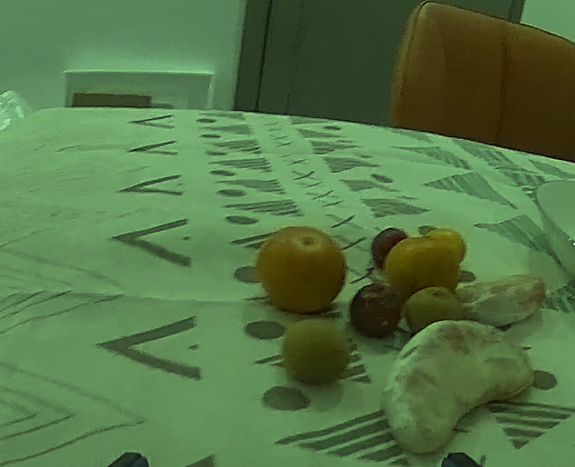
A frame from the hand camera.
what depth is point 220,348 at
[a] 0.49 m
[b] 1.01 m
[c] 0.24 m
[c] 0.24 m
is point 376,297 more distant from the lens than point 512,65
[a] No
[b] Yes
[a] No
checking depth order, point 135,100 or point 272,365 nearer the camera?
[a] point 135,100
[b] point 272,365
[b] point 272,365
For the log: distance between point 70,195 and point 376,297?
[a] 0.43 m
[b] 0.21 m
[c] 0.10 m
[b] 0.21 m
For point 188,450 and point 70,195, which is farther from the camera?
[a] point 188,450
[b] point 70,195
[b] point 70,195
